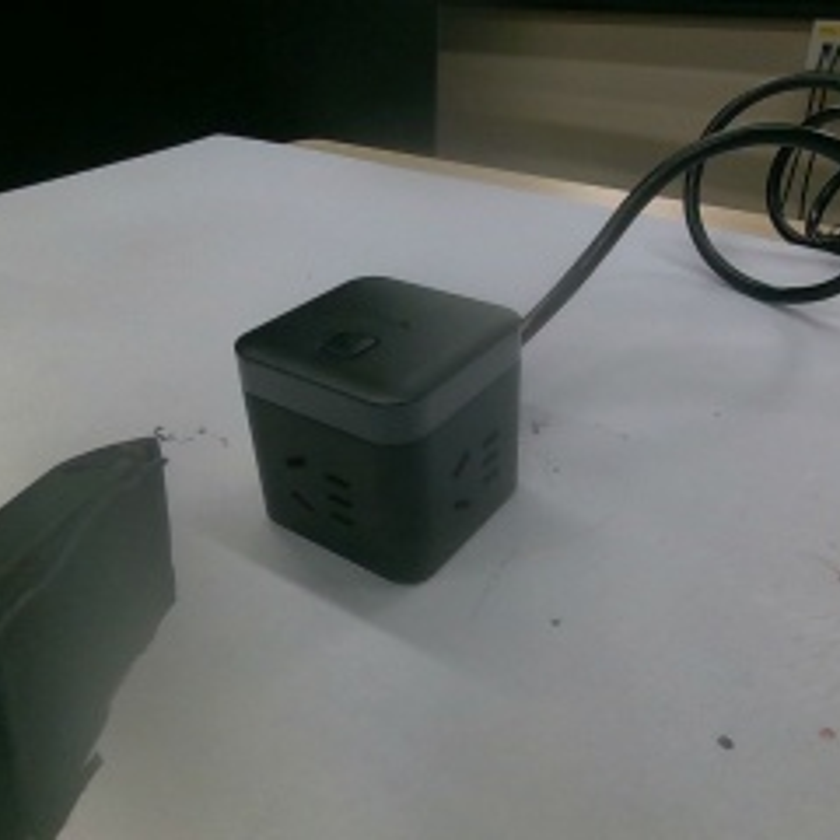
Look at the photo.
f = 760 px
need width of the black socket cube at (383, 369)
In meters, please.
0.073
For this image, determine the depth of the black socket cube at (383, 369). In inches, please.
7.1
